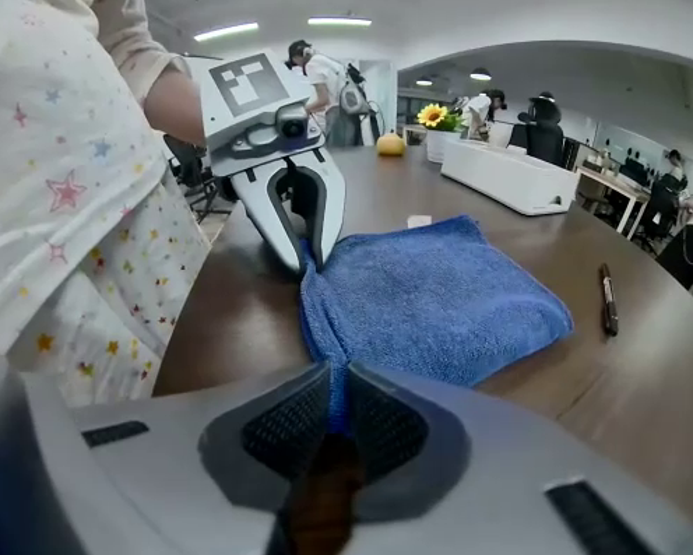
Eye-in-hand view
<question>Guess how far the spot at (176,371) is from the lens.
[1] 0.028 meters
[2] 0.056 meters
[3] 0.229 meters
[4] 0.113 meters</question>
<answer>[4] 0.113 meters</answer>
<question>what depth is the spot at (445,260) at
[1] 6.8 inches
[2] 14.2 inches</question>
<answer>[1] 6.8 inches</answer>
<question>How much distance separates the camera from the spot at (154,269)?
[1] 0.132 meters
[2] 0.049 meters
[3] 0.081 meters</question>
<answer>[1] 0.132 meters</answer>
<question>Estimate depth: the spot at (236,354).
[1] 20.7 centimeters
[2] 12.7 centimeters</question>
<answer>[2] 12.7 centimeters</answer>
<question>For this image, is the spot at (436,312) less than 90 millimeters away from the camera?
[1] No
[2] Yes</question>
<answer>[1] No</answer>
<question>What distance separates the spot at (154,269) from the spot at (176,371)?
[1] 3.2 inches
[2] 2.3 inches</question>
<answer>[1] 3.2 inches</answer>
